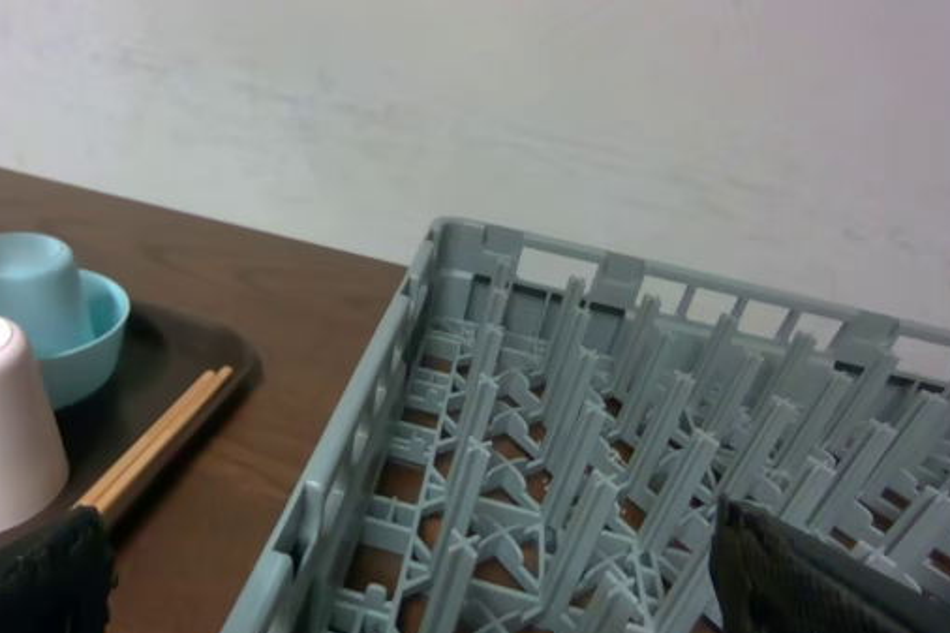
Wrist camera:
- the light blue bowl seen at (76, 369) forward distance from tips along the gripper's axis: 0.226 metres.
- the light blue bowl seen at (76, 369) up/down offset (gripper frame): 0.086 metres down.
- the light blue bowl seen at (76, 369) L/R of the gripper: Left.
